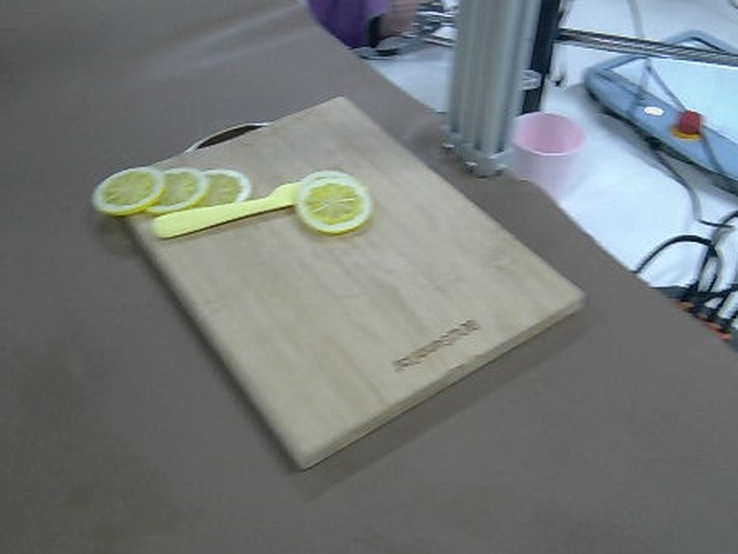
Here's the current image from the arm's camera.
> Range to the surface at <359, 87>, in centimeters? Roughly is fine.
roughly 80 cm
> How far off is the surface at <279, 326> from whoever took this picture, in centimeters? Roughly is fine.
roughly 54 cm
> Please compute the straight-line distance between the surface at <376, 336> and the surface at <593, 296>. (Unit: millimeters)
roughly 174 mm
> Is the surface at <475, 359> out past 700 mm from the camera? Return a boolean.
false
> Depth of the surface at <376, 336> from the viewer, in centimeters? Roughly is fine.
roughly 53 cm
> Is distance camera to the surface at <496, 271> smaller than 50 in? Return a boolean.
true
